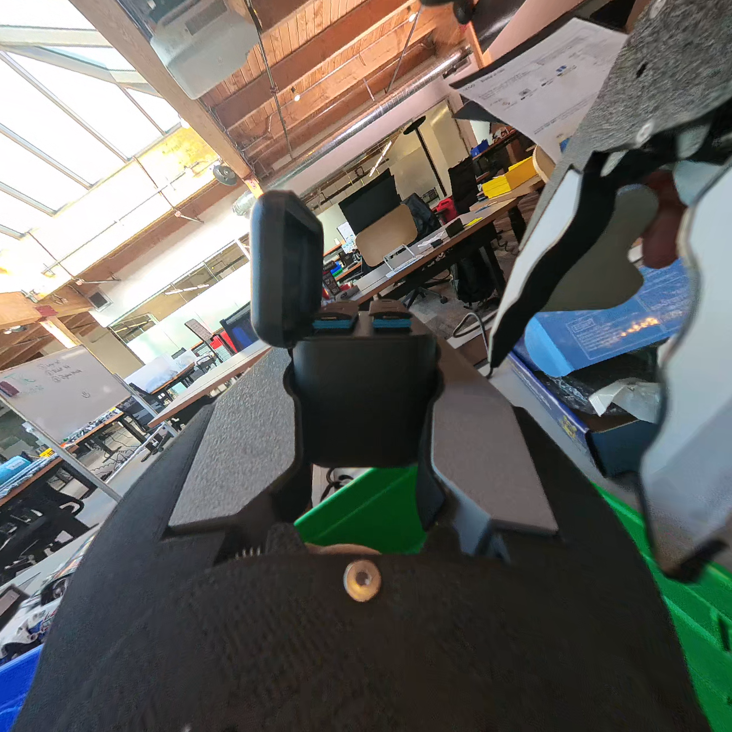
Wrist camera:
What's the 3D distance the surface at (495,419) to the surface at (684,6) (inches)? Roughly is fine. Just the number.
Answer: 5
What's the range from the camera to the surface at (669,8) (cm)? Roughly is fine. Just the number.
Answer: 9
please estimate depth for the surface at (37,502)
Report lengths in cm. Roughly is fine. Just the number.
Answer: 213
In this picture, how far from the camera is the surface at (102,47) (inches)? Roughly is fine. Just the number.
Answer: 151
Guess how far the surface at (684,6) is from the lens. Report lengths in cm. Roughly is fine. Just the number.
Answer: 9
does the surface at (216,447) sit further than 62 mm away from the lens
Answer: Yes.
